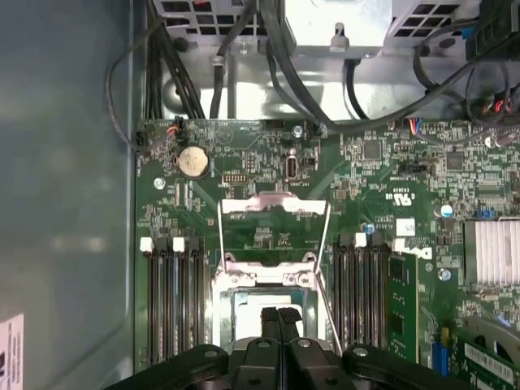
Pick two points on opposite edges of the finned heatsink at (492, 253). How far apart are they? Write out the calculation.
Physical size ≈ 4.3 cm
Endpoints: (492, 221), (492, 285)
Size in pixels = 285 − 221 = 64 px
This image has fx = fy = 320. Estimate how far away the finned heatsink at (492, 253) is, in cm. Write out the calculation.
Depth = focal length × physical size ÷ size in pixels = 320 × 4.3 ÷ 64 = 21.5 cm
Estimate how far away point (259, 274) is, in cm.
21.2
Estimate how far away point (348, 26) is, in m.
0.14
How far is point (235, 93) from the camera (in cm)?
23.8
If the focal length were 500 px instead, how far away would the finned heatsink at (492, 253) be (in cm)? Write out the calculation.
Depth = focal length × physical size ÷ size in pixels = 500 × 4.3 ÷ 64 = 33.6 cm
